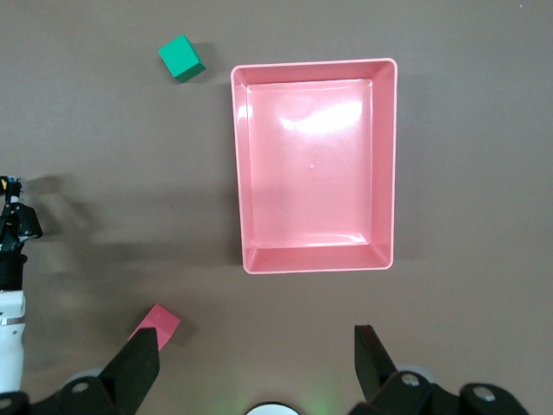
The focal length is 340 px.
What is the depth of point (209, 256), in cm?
64.0
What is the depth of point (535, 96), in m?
0.56
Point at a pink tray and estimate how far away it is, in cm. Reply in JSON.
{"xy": [384, 164], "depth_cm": 53.0}
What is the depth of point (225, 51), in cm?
55.9
